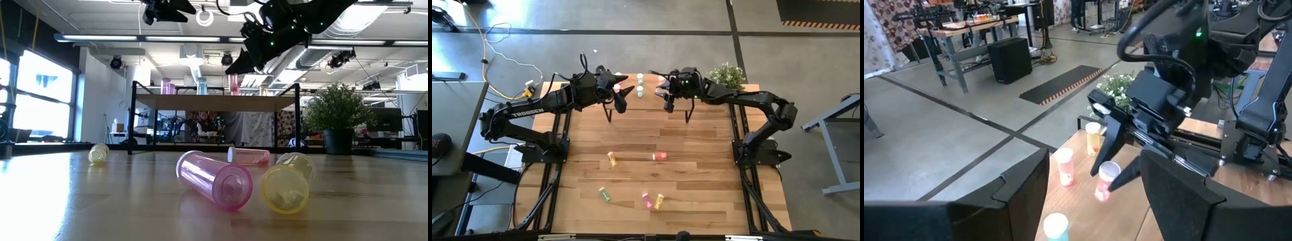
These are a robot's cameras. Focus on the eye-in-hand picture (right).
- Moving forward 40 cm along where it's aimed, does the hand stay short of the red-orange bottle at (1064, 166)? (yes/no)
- No.
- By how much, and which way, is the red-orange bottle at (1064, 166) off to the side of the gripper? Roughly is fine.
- 0.03 m to the left.
